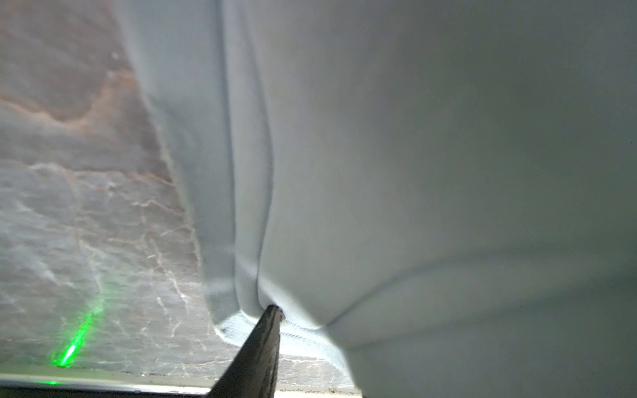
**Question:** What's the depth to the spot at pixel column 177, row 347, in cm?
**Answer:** I'd say 11.3 centimeters.

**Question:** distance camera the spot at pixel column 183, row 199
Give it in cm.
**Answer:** Depth: 6.6 centimeters.

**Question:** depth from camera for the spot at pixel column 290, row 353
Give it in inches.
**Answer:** Maybe 5.1 inches.

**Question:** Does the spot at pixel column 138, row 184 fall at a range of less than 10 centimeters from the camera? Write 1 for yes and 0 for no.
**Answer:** 1

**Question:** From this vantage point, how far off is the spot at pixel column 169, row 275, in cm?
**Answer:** Looks like 8.3 centimeters.

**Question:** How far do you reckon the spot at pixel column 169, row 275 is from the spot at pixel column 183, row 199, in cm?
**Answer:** Roughly 3.5 centimeters in a straight line.

